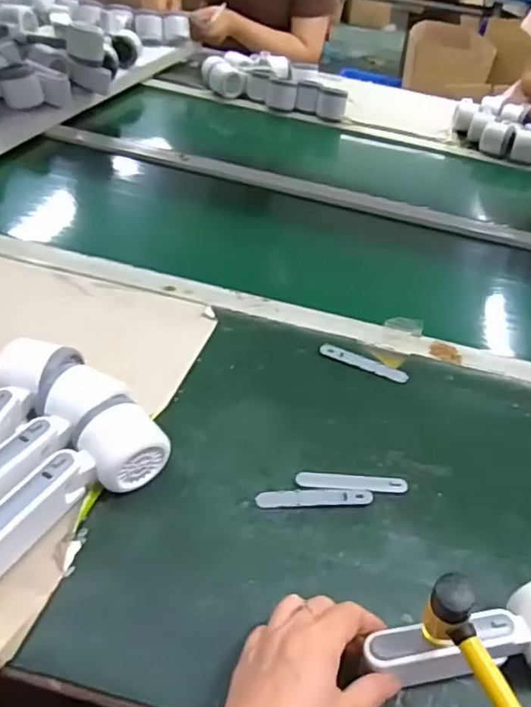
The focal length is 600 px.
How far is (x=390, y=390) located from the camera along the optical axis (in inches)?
23.55

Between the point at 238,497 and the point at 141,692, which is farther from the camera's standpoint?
the point at 238,497

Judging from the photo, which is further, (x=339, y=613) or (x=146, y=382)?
(x=146, y=382)

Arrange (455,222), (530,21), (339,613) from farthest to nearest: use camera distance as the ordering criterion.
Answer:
(530,21) > (455,222) > (339,613)

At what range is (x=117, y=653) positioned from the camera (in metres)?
0.398

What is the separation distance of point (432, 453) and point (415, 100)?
1066 millimetres

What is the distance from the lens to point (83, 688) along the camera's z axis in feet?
1.252

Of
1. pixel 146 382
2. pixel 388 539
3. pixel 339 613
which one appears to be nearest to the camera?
pixel 339 613

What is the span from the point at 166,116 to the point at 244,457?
1.029 meters

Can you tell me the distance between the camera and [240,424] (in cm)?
55.9

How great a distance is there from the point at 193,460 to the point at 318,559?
138 millimetres

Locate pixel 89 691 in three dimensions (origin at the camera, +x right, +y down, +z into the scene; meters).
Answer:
(-0.108, 0.212, 0.380)

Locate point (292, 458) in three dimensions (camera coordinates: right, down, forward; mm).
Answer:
(26, 95, 534)

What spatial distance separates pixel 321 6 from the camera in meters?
1.523

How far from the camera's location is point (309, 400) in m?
0.586

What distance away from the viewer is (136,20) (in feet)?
4.510

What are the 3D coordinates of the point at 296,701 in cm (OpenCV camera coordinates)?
(1.7, 17.9, 30.2)

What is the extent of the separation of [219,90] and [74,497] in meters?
1.049

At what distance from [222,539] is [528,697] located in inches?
9.49

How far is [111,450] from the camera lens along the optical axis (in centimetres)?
46.1

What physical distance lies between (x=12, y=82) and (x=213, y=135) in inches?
19.33

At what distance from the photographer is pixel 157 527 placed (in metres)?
0.470
